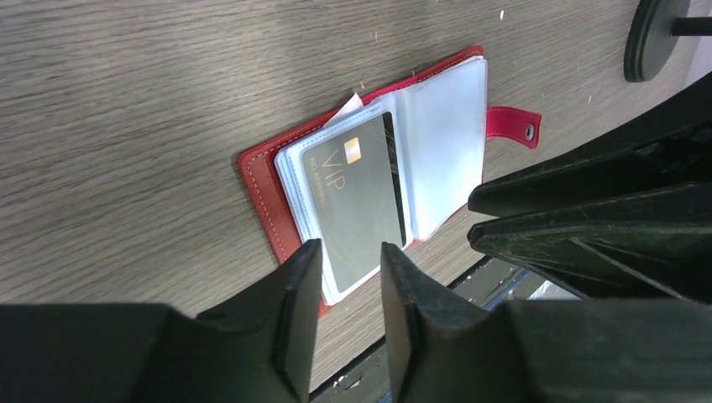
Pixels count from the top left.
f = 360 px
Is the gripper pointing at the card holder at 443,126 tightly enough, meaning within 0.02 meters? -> No
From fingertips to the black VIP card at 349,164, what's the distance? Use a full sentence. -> The separation between the fingertips and the black VIP card measures 0.043 meters.
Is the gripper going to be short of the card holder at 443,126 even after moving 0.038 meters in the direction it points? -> Yes
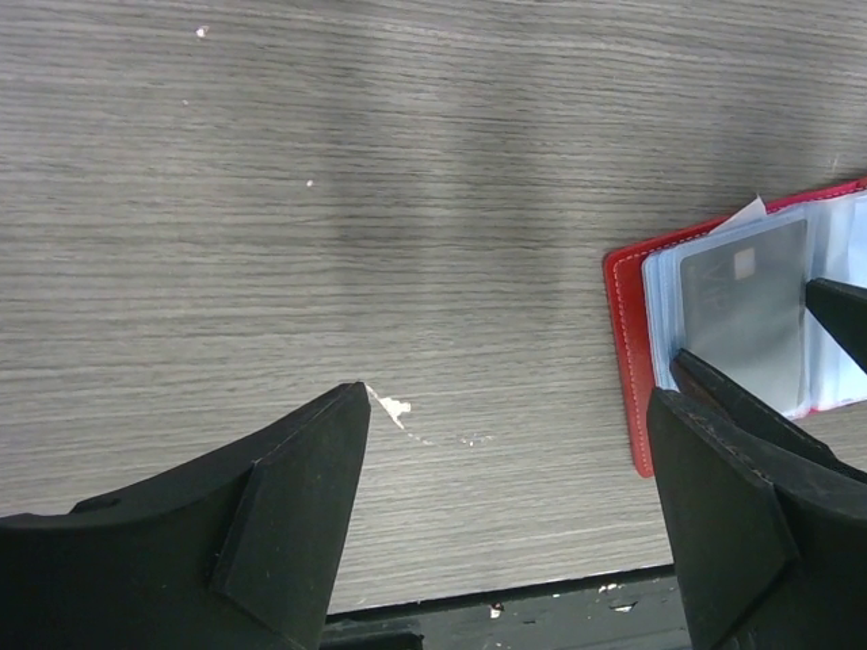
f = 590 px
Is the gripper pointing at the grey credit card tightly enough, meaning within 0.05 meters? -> No
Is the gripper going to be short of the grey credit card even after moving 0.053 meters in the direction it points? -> Yes
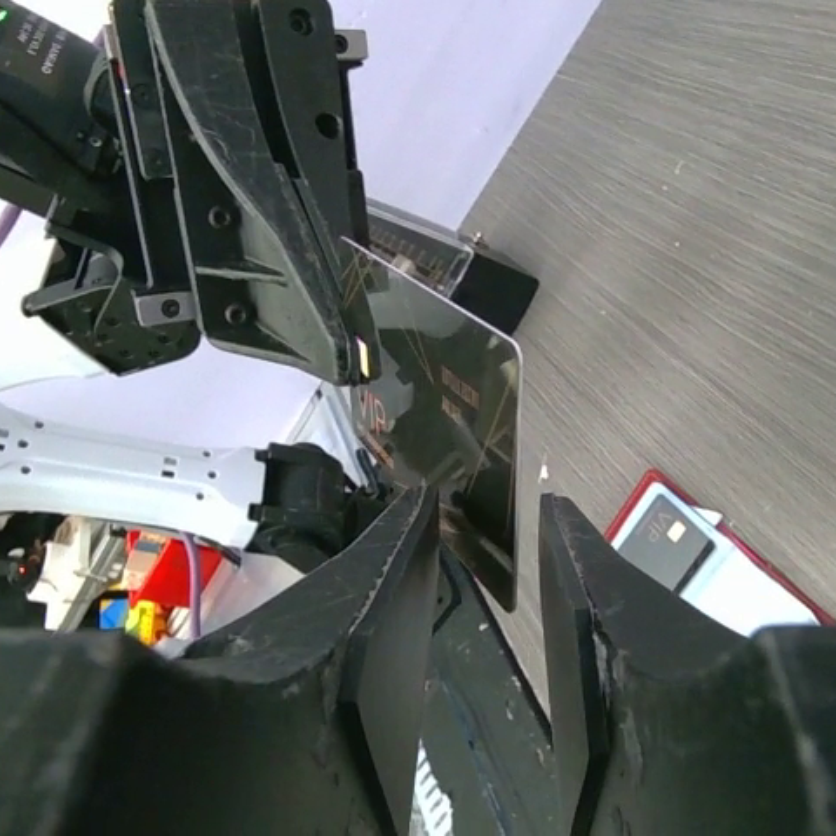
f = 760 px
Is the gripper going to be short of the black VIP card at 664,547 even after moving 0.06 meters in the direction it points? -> Yes
